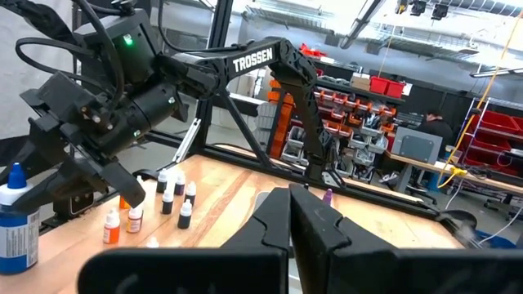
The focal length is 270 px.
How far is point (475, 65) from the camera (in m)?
3.736
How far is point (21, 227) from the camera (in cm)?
26.6
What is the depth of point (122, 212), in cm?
43.0
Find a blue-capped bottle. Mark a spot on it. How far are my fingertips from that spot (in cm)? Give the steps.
Where the fingertips would meet: pixel (289, 193), depth ~ 10.9 cm
Blue-capped bottle: pixel (19, 223), depth ~ 26.4 cm
Forward = object depth - fingertip depth = 26.4 - 10.9 = 15.5 cm
Right of the fingertips ~ -25.3 cm
Down from the fingertips ~ 5.7 cm
Distance = sqrt(forward**2 + right**2 + down**2) = sqrt(15.5**2 + (-25.3)**2 + 5.7**2) = 30.2 cm
